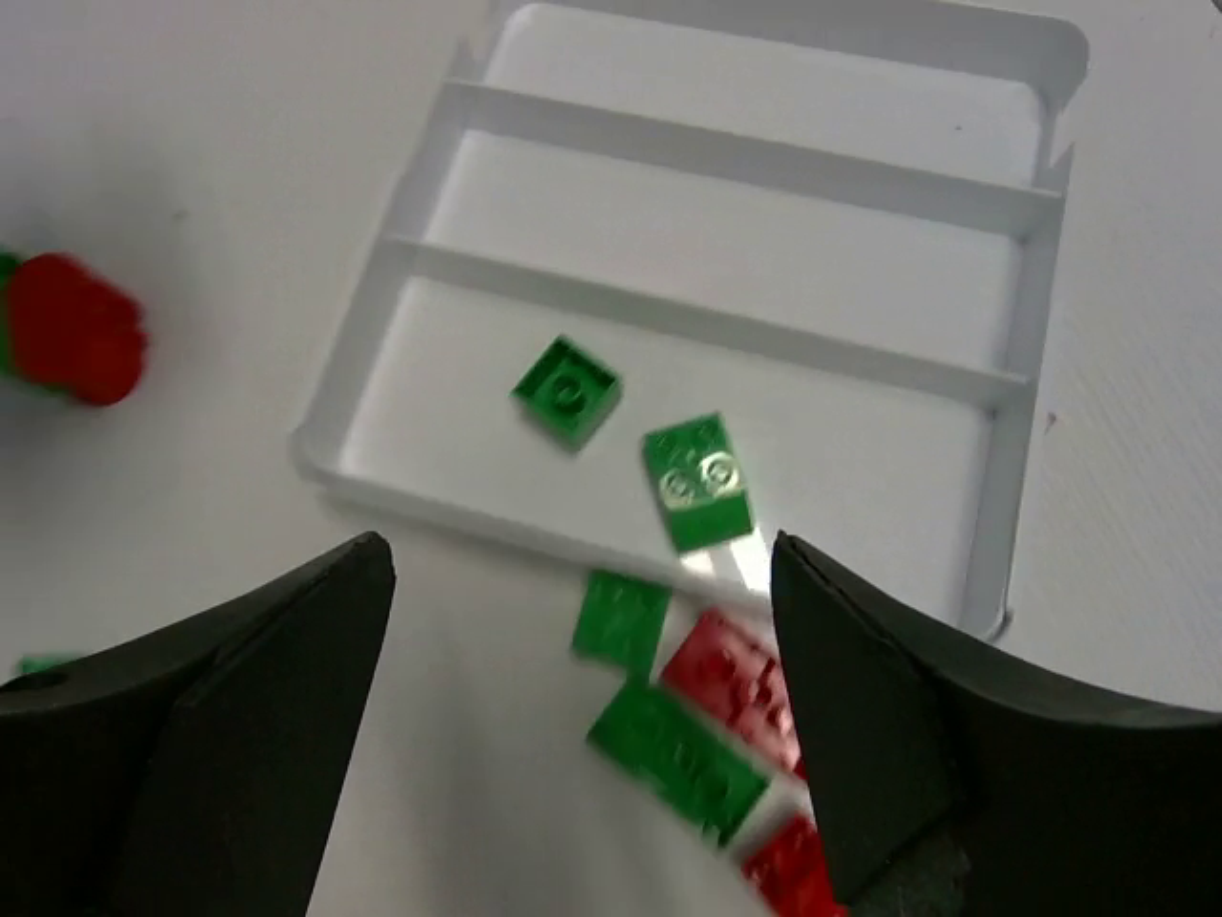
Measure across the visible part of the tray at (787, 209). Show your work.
Real span ~ 26.0 cm
Edge pixels: (375, 244), (1047, 330)
Apparent span = sqrt((1047 - 375)**2 + (330 - 244)**2) = 677 px
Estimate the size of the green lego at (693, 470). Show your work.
Real span ~ 4.5 cm
Edge pixels: (679, 425), (718, 543)
Apparent span = sqrt((718 - 679)**2 + (543 - 425)**2) = 124 px
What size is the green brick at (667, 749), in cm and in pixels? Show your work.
Real span ~ 5.6 cm
Edge pixels: (611, 704), (747, 813)
Apparent span = sqrt((747 - 611)**2 + (813 - 704)**2) = 174 px
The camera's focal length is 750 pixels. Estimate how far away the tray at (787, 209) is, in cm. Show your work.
Depth = focal length * real span / apparent span = 750 * 26.0 / 677 = 28.8 cm
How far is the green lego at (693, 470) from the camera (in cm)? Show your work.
Depth = focal length * real span / apparent span = 750 * 4.5 / 124 = 27.2 cm
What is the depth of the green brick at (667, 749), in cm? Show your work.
Depth = focal length * real span / apparent span = 750 * 5.6 / 174 = 24.1 cm
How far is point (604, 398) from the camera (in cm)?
27.5
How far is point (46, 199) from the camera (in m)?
0.340
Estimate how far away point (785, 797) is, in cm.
25.2
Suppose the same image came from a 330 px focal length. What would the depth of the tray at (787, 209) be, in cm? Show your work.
Depth = focal length * real span / apparent span = 330 * 26.0 / 677 = 12.7 cm
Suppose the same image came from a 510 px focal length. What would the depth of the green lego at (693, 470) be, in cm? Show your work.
Depth = focal length * real span / apparent span = 510 * 4.5 / 124 = 18.5 cm
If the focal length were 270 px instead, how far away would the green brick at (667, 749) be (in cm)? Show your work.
Depth = focal length * real span / apparent span = 270 * 5.6 / 174 = 8.7 cm
